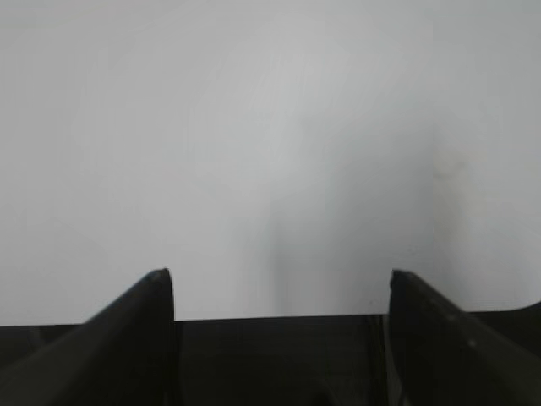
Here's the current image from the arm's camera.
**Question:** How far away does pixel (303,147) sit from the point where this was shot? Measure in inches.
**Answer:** 9.5

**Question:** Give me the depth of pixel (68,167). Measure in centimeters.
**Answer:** 26.6

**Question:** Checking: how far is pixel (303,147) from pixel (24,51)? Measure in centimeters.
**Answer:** 18.8

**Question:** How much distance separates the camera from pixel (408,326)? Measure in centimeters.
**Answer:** 10.3

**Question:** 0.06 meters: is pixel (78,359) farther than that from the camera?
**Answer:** Yes.

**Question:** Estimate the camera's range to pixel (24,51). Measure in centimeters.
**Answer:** 26.6

